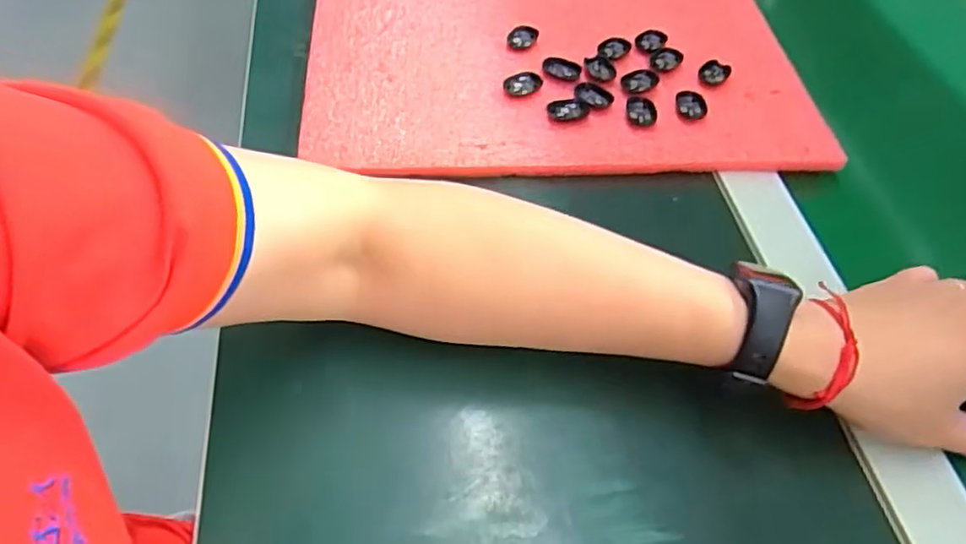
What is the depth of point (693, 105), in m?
0.44
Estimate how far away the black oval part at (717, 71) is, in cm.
47.0
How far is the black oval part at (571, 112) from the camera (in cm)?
43.5
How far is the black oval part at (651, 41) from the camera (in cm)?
48.7
